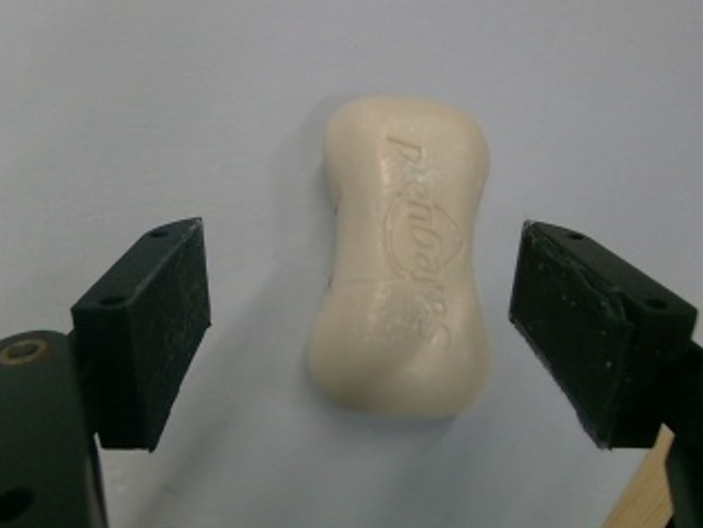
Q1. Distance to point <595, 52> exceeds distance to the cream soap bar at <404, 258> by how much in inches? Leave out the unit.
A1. 2.5

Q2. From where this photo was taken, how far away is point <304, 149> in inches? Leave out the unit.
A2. 6.5

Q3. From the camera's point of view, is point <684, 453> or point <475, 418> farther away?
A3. point <475, 418>

